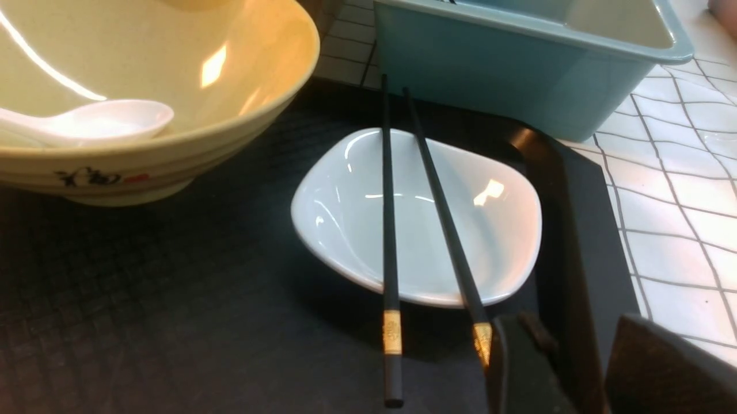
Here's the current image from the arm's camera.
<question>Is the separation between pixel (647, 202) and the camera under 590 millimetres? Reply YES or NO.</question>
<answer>YES</answer>
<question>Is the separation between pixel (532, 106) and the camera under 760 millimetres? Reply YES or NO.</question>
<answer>YES</answer>
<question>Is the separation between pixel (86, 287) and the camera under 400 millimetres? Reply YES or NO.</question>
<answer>YES</answer>
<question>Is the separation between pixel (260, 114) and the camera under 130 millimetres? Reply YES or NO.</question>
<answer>NO</answer>
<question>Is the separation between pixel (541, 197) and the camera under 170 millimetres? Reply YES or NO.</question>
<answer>NO</answer>
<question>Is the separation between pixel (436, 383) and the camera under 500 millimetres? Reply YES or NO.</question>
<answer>YES</answer>
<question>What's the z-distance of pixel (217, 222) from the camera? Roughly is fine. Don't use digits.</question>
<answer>Two hundred ninety-two millimetres</answer>
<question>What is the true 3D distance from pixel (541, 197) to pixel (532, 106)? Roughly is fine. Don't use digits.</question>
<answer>Eighty-three millimetres</answer>
